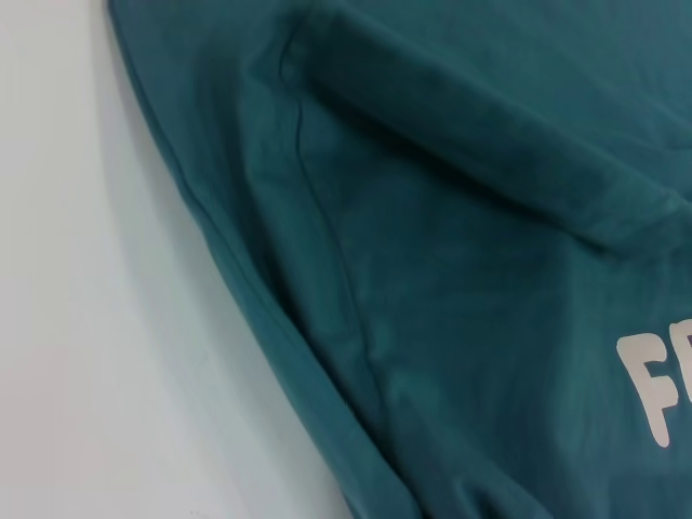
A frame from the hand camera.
Depth of the spot at pixel (474, 447) from the viewer in meters?
Answer: Roughly 0.229 meters from the viewpoint.
The spot at pixel (270, 186) is how far from the spot at pixel (474, 447) in meters?
Answer: Close to 0.116 meters.
The spot at pixel (420, 20) — depth in meters?
Answer: Depth: 0.329 meters.
Tell me the distance from the viewpoint to the spot at pixel (270, 186). Use meters.
Answer: Approximately 0.236 meters.
What depth does the camera see the spot at pixel (628, 350) at in meters?
Answer: Estimated at 0.283 meters.
What's the camera's distance to the spot at pixel (349, 334) in meters?
Answer: 0.228 meters, roughly.
